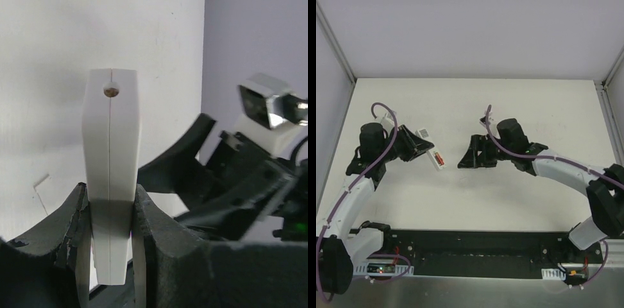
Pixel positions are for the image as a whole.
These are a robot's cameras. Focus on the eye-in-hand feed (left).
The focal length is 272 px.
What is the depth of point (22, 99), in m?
0.300
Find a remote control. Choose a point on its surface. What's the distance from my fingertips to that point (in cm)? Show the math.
Where the fingertips would meet: at (113, 190), depth ≈ 14.9 cm
Remote control: at (111, 141), depth ≈ 9.2 cm
Ahead = object depth − fingertip depth = 9.2 − 14.9 = -5.7 cm
Right of the fingertips ≈ 0.0 cm
Down from the fingertips ≈ -2.3 cm
Straight-line distance = √(ahead² + right² + down²) = √((-5.7)² + 0.0² + (-2.3)²) = 6.1 cm
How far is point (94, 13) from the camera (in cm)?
38.4
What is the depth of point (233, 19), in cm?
76.2
